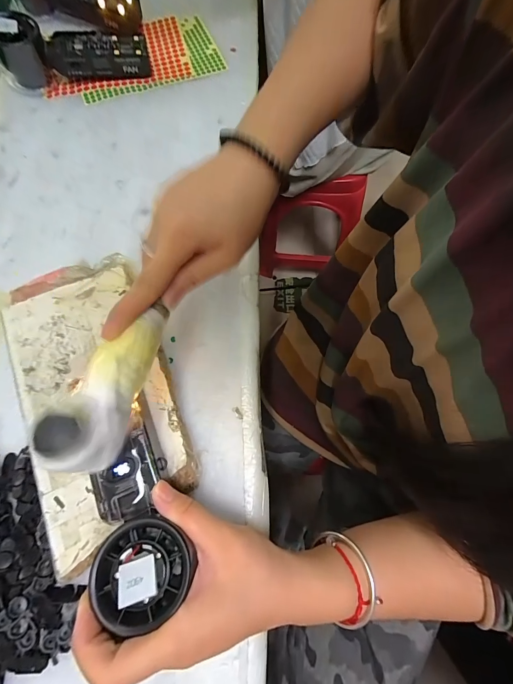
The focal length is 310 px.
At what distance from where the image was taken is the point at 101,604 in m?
0.193

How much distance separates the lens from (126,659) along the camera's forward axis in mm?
174

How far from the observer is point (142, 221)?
0.338 meters

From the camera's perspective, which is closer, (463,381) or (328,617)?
(463,381)

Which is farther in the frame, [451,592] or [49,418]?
[451,592]

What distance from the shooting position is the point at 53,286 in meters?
0.303

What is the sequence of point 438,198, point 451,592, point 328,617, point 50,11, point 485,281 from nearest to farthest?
point 485,281, point 438,198, point 328,617, point 451,592, point 50,11

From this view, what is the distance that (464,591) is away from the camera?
0.246 metres

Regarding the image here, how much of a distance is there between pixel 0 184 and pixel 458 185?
0.438 m

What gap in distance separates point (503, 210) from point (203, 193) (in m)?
0.171

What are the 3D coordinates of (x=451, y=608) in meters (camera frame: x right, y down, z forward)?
(0.159, 0.214, 0.247)

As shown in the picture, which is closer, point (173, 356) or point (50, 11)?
point (173, 356)

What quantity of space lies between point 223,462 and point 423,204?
257mm

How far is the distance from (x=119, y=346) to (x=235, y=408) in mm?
118

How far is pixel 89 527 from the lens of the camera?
242mm

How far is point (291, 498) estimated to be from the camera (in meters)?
0.988

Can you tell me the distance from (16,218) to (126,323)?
24.9cm

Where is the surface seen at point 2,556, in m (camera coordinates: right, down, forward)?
(-0.182, 0.155, 0.247)

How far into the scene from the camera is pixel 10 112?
1.255ft

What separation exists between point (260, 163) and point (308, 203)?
0.684m

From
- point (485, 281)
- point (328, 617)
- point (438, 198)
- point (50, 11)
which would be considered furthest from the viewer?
point (50, 11)

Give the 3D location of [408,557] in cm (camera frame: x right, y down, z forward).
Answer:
(12.7, 17.6, 25.2)

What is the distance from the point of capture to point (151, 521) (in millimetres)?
203
